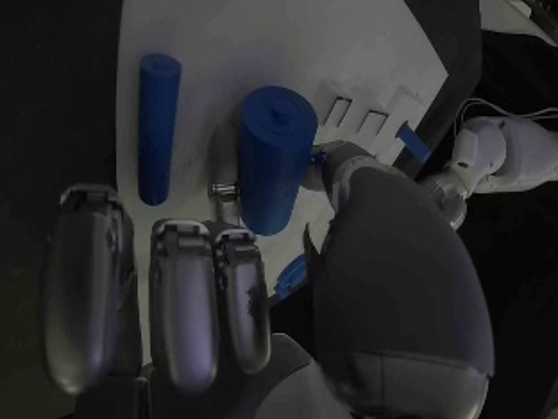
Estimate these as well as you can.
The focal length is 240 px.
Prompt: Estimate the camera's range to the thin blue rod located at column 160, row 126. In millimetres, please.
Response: That's 82 millimetres.

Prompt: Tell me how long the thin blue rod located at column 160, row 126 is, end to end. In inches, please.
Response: About 2.0 inches.

